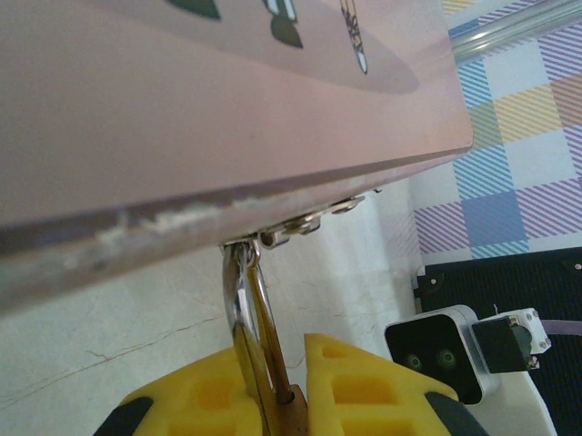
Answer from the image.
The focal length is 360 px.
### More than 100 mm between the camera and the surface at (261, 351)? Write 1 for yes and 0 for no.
0

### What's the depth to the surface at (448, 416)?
56 mm

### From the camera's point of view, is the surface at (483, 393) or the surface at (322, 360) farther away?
The surface at (483, 393)

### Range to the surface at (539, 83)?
627 mm

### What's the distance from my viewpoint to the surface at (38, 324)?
98 mm

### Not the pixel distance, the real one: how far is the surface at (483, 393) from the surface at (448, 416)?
126 mm

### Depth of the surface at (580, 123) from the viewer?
587 mm

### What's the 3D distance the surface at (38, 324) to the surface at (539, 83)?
789 mm

